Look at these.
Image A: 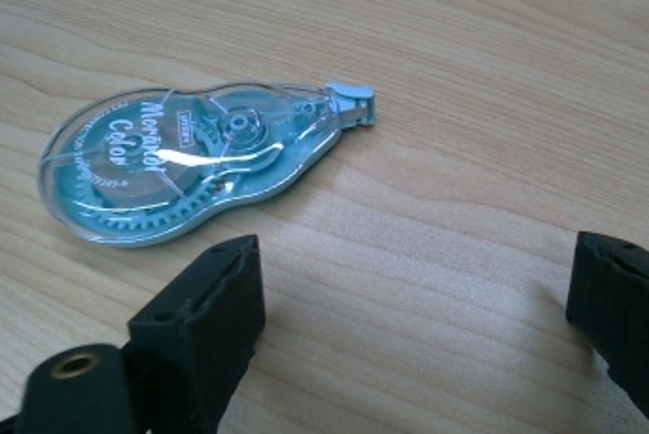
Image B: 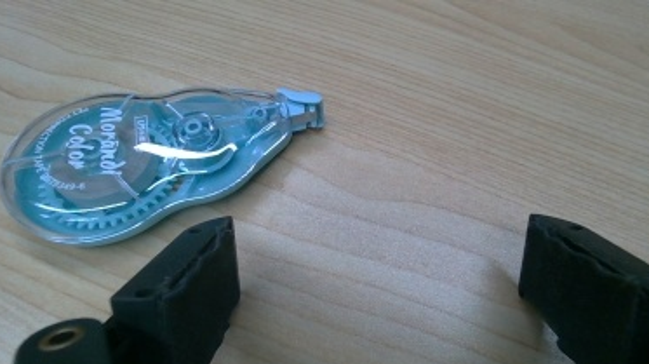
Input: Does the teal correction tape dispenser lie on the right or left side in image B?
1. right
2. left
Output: 2. left
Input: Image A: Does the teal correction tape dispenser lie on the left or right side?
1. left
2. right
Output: 1. left
